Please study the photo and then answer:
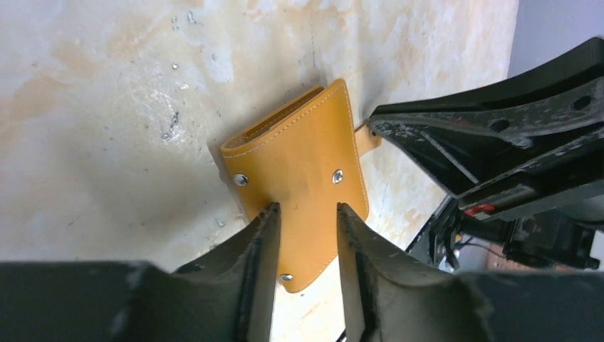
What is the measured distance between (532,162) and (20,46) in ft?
0.689

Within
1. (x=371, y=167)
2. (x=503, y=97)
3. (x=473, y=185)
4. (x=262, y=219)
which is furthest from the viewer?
(x=371, y=167)

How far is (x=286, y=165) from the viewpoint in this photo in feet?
0.485

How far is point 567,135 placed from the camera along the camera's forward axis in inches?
5.60

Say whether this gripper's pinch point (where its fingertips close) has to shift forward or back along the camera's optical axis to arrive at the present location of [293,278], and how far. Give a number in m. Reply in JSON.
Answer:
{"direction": "forward", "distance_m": 0.031}

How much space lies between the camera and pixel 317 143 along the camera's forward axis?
0.160m

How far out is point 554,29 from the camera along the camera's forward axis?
529 millimetres

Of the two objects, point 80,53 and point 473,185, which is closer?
point 80,53

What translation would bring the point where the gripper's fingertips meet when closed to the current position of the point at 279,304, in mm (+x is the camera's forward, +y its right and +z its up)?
(45, -18, -66)

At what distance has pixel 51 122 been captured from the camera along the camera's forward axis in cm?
9.1

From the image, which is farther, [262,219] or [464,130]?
[464,130]

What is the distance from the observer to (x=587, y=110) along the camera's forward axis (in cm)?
12.9

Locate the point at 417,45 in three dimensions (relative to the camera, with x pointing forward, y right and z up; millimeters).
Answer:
(255, 92, 104)

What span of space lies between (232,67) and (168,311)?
0.111 meters

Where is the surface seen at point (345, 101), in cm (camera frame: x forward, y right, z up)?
(17.0, 2.1, 3.8)

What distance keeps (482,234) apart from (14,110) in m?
0.476

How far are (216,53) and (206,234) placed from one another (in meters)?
0.080

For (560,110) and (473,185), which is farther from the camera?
(473,185)

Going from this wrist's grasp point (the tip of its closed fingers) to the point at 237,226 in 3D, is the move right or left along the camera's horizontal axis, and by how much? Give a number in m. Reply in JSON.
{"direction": "left", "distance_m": 0.035}

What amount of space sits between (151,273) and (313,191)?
131 millimetres

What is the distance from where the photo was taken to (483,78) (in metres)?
0.429

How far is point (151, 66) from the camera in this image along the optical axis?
0.354ft

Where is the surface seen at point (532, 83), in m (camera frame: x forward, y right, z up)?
(0.159, 0.118, 0.046)

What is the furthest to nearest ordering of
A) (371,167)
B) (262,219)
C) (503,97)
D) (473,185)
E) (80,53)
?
(371,167) > (473,185) > (503,97) > (262,219) > (80,53)

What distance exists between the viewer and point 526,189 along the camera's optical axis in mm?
164

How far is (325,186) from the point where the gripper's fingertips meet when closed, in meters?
0.029

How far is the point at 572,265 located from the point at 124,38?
17.87 inches
